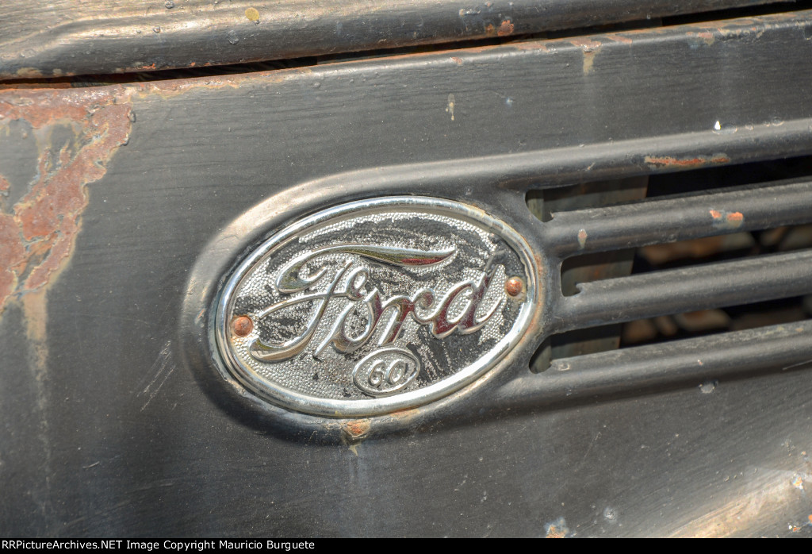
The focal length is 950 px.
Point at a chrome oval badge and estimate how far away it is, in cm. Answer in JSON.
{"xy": [375, 306], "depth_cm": 27.1}
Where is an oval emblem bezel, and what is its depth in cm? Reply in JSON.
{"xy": [392, 398], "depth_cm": 28.4}
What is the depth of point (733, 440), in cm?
32.2
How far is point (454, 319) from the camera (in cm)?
27.9
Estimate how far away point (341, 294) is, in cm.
26.6
